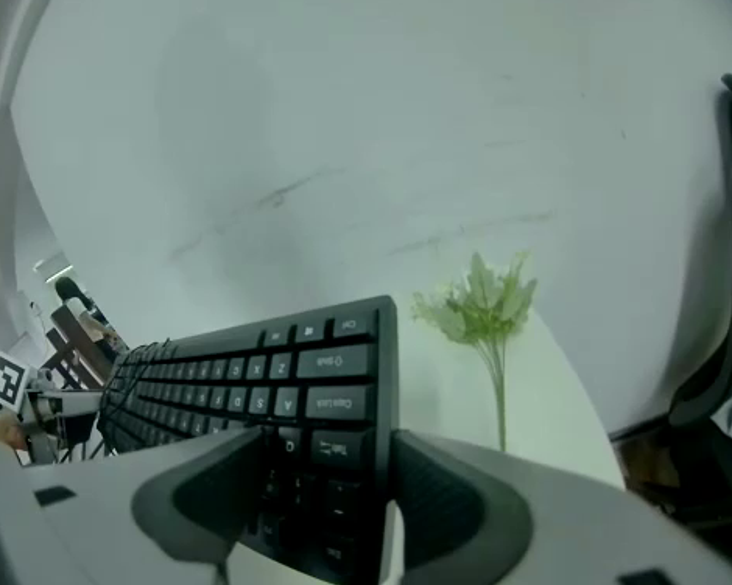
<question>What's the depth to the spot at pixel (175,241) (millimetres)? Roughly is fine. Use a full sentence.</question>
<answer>The camera is separated from the spot at pixel (175,241) by 428 millimeters.</answer>
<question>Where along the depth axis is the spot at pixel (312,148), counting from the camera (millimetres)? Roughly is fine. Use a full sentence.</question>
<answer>In this image, the depth of the spot at pixel (312,148) is roughly 328 millimeters.</answer>
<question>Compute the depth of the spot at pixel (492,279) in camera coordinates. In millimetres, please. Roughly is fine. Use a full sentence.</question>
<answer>The distance between the lens and the spot at pixel (492,279) is 293 millimeters.</answer>
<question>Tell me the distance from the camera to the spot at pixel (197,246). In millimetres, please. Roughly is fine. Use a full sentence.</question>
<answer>The spot at pixel (197,246) has a depth from the camera of 428 millimeters.</answer>
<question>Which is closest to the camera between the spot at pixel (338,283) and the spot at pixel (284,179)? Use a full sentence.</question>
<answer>When the spot at pixel (338,283) and the spot at pixel (284,179) are compared by distance to the camera, the closer is the spot at pixel (284,179).</answer>
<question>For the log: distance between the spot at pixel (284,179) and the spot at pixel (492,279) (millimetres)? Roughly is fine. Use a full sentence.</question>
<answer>The estimated distance from the spot at pixel (492,279) to the spot at pixel (284,179) is 343 millimeters.</answer>
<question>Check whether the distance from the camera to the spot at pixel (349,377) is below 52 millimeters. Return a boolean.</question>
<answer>False</answer>
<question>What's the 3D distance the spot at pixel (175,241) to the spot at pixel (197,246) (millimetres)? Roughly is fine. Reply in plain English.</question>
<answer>Straight-line distance, the spot at pixel (175,241) to the spot at pixel (197,246): 68 millimeters.</answer>
